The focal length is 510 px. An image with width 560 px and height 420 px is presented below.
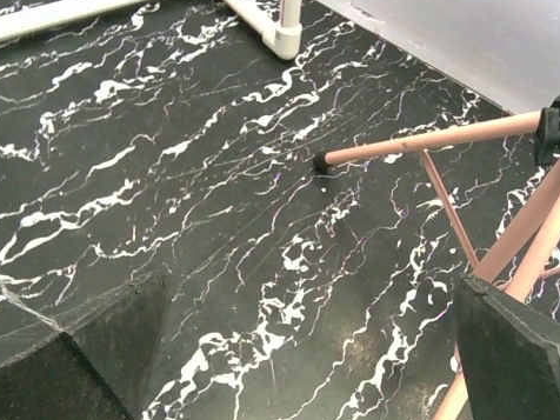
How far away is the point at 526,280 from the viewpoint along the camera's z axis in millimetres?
304

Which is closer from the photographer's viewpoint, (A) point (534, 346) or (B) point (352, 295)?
(A) point (534, 346)

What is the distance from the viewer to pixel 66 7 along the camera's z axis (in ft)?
2.234

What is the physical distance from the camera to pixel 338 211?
55.4 centimetres

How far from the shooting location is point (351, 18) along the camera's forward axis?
0.771 metres

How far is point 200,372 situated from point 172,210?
174 mm

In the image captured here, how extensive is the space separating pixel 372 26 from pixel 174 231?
44.8 centimetres

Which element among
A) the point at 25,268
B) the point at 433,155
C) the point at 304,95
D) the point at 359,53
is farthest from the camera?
the point at 359,53

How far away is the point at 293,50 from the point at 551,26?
326mm

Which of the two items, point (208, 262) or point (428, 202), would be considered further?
point (428, 202)

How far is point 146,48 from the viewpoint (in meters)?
0.683

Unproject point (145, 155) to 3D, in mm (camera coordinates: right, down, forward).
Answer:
(-146, -59, 578)

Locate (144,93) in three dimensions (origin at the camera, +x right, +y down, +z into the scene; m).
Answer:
(-0.161, -0.139, 0.634)

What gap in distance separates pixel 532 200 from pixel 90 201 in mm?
415

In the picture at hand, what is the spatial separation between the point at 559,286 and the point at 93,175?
508 mm

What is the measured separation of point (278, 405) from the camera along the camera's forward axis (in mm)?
428

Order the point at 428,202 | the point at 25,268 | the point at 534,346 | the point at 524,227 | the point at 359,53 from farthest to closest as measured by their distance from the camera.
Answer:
the point at 359,53 → the point at 428,202 → the point at 25,268 → the point at 524,227 → the point at 534,346

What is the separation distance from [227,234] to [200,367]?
5.45 inches

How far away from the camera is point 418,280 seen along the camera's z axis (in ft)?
1.668

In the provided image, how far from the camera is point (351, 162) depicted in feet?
1.954

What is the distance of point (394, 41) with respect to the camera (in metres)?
0.743

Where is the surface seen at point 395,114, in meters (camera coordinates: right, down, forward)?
(0.151, -0.123, 0.653)

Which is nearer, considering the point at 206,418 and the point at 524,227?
the point at 524,227
